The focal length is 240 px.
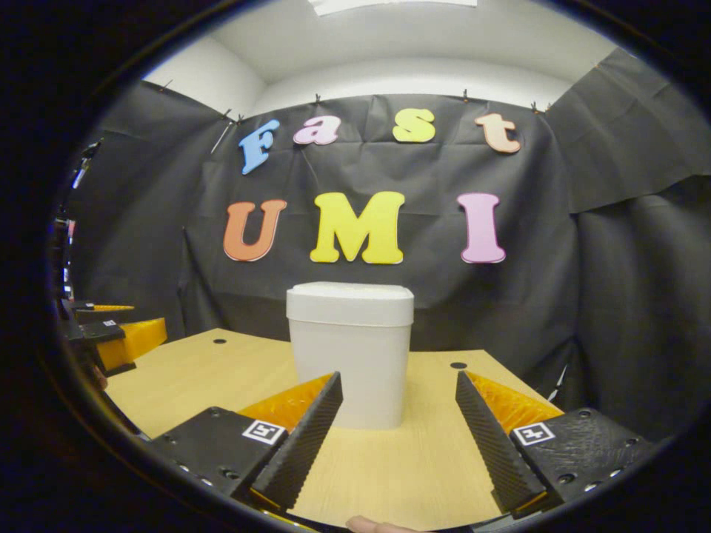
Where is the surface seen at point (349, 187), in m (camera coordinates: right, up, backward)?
(-0.032, 0.348, -0.880)

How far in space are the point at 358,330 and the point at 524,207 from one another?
0.813 m

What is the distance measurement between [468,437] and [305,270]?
2.585 feet

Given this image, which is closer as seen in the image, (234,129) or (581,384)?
(581,384)

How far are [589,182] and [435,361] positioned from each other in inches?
37.85

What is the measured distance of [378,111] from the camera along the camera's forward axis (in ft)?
2.977

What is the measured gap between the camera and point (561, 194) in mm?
636

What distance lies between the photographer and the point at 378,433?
1.072ft

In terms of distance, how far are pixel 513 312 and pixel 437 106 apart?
1106 millimetres

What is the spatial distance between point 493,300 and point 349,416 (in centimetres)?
65.7

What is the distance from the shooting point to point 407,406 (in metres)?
0.422

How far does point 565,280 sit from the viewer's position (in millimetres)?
622

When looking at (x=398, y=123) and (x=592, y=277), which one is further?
(x=398, y=123)

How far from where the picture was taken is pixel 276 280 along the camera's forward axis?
0.898 meters

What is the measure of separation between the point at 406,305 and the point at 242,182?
104.9 cm

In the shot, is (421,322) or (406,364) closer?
(406,364)

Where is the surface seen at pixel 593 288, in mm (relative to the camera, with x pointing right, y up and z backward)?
(832, -82, -512)

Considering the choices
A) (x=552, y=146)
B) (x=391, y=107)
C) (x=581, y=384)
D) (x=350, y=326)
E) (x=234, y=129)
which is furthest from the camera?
(x=234, y=129)

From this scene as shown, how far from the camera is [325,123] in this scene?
0.956 m

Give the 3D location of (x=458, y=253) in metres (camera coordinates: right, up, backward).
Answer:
(0.352, 0.053, -0.754)

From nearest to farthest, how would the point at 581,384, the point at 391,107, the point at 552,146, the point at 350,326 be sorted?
1. the point at 350,326
2. the point at 581,384
3. the point at 552,146
4. the point at 391,107

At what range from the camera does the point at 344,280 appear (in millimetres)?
857

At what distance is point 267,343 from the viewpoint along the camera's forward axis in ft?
2.716
